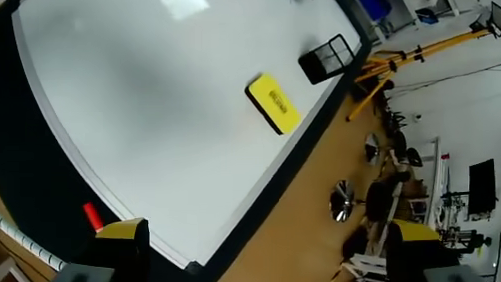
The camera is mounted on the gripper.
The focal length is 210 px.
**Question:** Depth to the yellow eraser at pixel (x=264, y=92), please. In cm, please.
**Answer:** roughly 35.7 centimeters

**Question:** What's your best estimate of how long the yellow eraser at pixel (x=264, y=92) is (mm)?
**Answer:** roughly 111 millimeters

